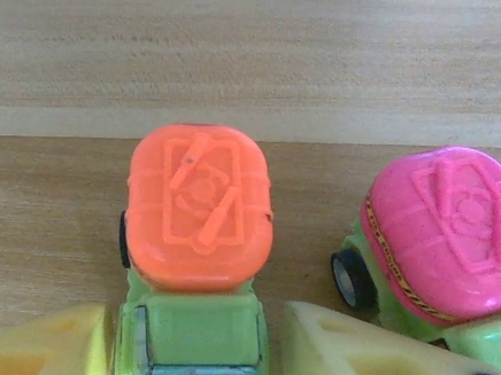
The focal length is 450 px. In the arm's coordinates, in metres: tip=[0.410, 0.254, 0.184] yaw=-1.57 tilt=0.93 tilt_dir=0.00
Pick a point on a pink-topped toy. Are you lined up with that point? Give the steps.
Pink-topped toy: at (464, 226)
Where the gripper would land if it went straight down: (198, 324)
Offset right in the picture: about 0.046 m
Offset up in the picture: about 0.013 m
Picture right, in the arm's axes = (cos(yaw), sin(yaw)) = (cos(-1.57), sin(-1.57)) = (0.001, -1.000)
Picture up, in the arm's axes = (-sin(yaw), cos(yaw)) = (1.000, 0.001)
Move = offset right * picture right + offset up * picture up = 0.046 * (0.001, -1.000) + 0.013 * (1.000, 0.001) = (0.013, -0.046) m
Target = tip + move = (0.410, 0.254) + (0.013, -0.046) = (0.423, 0.208) m
Distance to move = sqrt(0.013^2 + (-0.046)^2) = 0.048 m
Lined up (within 0.02 m)? 0.048 >= 0.02, so no
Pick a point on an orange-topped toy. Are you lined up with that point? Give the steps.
Orange-topped toy: at (197, 209)
Where the gripper would land if it went straight down: (198, 324)
Offset right in the picture: about 0.000 m
Offset up in the picture: about 0.015 m
Picture right, in the arm's axes = (cos(yaw), sin(yaw)) = (cos(-1.57), sin(-1.57)) = (0.001, -1.000)
Picture up, in the arm's axes = (-sin(yaw), cos(yaw)) = (1.000, 0.001)
Move = offset right * picture right + offset up * picture up = 0.000 * (0.001, -1.000) + 0.015 * (1.000, 0.001) = (0.015, 0.000) m
Target = tip + move = (0.410, 0.254) + (0.015, 0.000) = (0.425, 0.254) m
Distance to move = sqrt(0.015^2 + 0.000^2) = 0.015 m
Lined up (within 0.02 m)? 0.015 < 0.02, so yes
